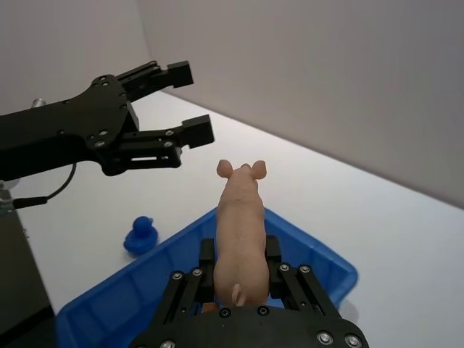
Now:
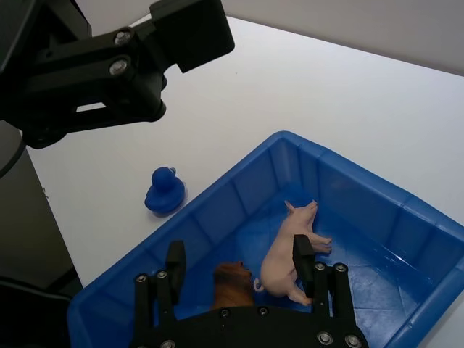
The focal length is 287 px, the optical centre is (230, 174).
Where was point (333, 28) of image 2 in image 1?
[283, 128]
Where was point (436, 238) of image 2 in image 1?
[333, 271]
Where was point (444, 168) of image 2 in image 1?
[351, 232]
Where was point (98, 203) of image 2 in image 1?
[78, 244]
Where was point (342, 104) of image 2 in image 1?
[286, 182]
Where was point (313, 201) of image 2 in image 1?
hidden
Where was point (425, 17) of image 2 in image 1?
[341, 130]
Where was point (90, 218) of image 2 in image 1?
[68, 257]
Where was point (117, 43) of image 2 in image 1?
[166, 134]
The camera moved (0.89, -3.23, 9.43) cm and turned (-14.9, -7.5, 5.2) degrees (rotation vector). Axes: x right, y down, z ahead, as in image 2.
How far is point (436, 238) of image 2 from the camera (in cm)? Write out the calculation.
Same point in image 1: (333, 271)
Lens distortion: small
Corrected for the turn = (333, 271) rotated by (14.9, 7.5, -5.2) degrees = (377, 185)
Disparity in x = 377 - 436 = -59 px
Pixels from centre = 377 - 230 = 147 px
Depth = (focal length * move right - pixels from centre * move ahead) / disparity = (287 * 0.89 - 147 * 9.43) / (-59) = (255.43 - 1386.21) / (-59) = -1130.78 / (-59) = 19.2 cm
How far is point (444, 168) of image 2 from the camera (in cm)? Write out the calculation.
Same point in image 1: (351, 232)
Lens distortion: small
Corrected for the turn = (351, 232) rotated by (14.9, 7.5, -5.2) degrees = (398, 144)
Disparity in x = 398 - 444 = -46 px
Pixels from centre = 398 - 230 = 168 px
Depth = (focal length * move right - pixels from centre * move ahead) / disparity = (287 * 0.89 - 168 * 9.43) / (-46) = (255.43 - 1584.24) / (-46) = -1328.81 / (-46) = 28.9 cm
